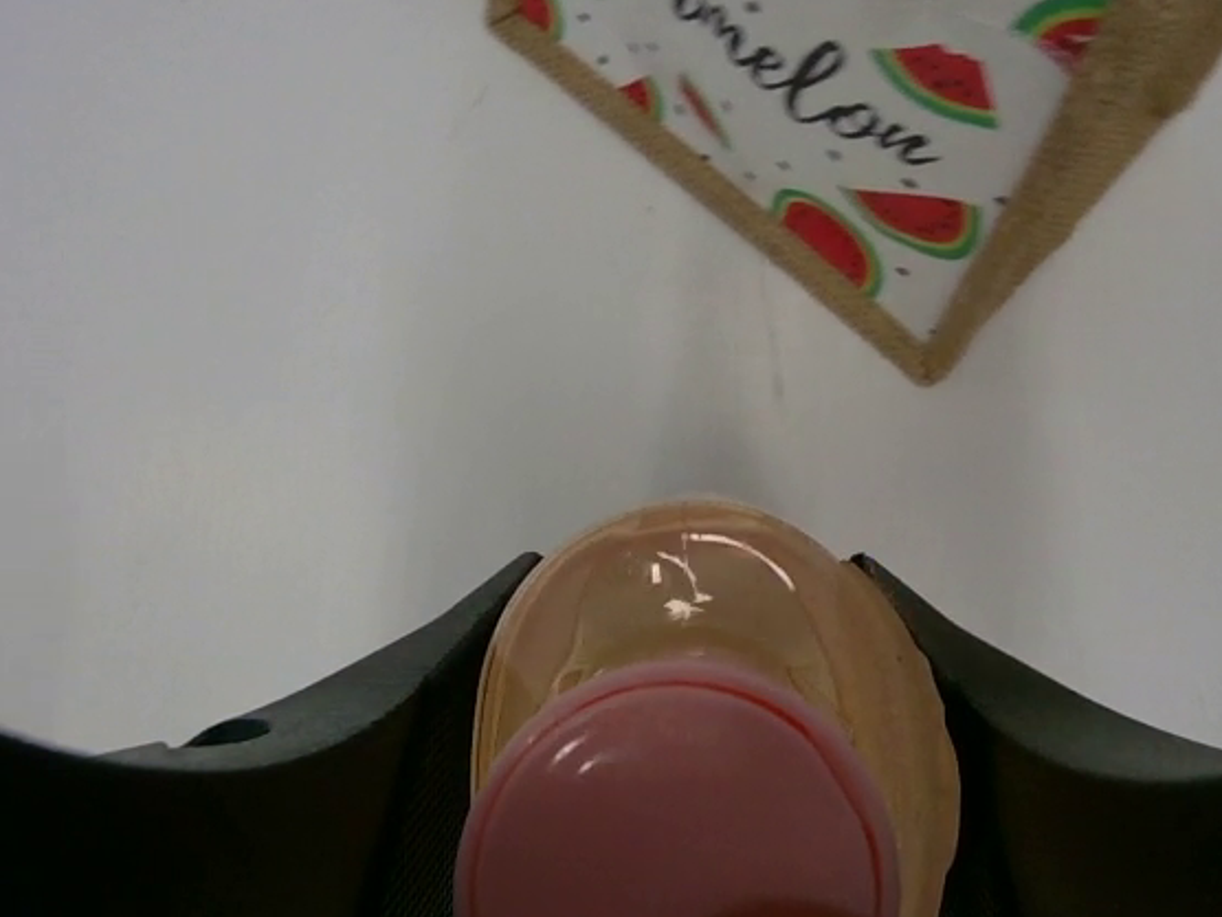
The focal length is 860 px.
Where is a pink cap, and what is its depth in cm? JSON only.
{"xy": [682, 830], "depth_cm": 7.5}
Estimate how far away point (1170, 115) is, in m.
0.280
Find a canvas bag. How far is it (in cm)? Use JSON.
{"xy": [998, 75], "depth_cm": 16.8}
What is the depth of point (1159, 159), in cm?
28.4
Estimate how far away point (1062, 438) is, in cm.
26.4
